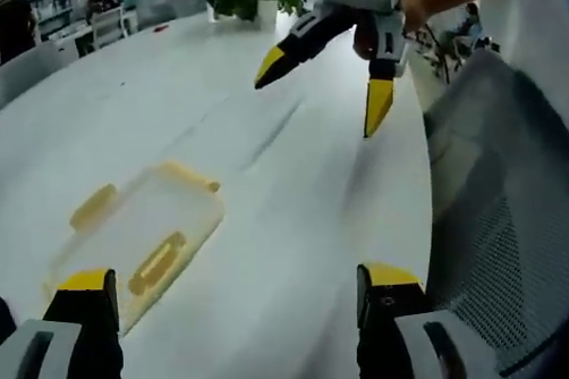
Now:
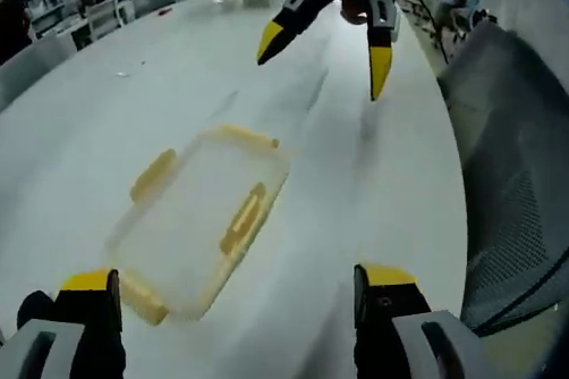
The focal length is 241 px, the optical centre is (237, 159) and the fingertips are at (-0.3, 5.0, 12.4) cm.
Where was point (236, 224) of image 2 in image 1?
[144, 270]
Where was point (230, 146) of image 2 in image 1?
[173, 184]
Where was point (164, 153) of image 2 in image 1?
[104, 188]
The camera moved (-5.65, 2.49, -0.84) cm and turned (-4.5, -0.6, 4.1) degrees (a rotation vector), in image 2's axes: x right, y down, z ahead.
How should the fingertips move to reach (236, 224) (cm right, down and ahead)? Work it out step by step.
Match in image 1: (144, 270)
Lens distortion: too large to triangulate
Depth by eye ≈ 15.8 cm
Right of the camera = (x − centre x) × depth ÷ focal length = (236 − 237) × 15.8 ÷ 241 = -0.1 cm
Down from the camera = (y − centre y) × depth ÷ focal length = (224 − 159) × 15.8 ÷ 241 = 4.3 cm
From the fingertips = (right, down, depth) − fingertips = (-0.1, 4.3, 15.8) − (-0.3, 5.0, 12.4) = (0.2, -0.7, 3.4) cm
Between the fingers? no
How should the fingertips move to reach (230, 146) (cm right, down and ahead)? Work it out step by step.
Match in image 1: (173, 184)
Lens distortion: small
Without the rotation = (173, 184) rotated by (4.5, 0.6, -4.1) degrees = (177, 169)
Disparity in x = 177 − 230 = -53 px
Pixels from centre = 177 − 237 = -60 px
Depth = (focal length × move right − pixels from centre × move ahead) ÷ disparity = (241 × (-5.65) − (-60) × (-0.84)) ÷ (-53) = (-1361.65 − 50.4) ÷ (-53) = -1412.05 ÷ (-53) = 26.6 cm
Right of the camera = (x − centre x) × depth ÷ focal length = (230 − 237) × 26.6 ÷ 241 = -0.8 cm
Down from the camera = (y − centre y) × depth ÷ focal length = (146 − 159) × 26.6 ÷ 241 = -1.4 cm
From the fingertips = (right, down, depth) − fingertips = (-0.8, -1.4, 26.6) − (-0.3, 5.0, 12.4) = (-0.5, -6.4, 14.2) cm
Between the fingers? no
